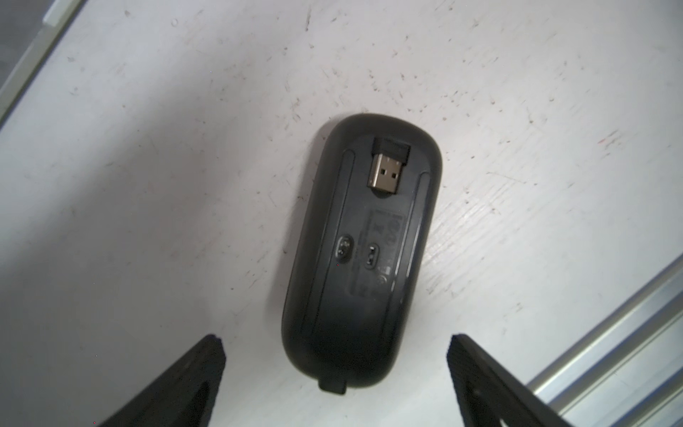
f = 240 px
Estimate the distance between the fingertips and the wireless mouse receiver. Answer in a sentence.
The separation between the fingertips and the wireless mouse receiver measures 6.5 centimeters.
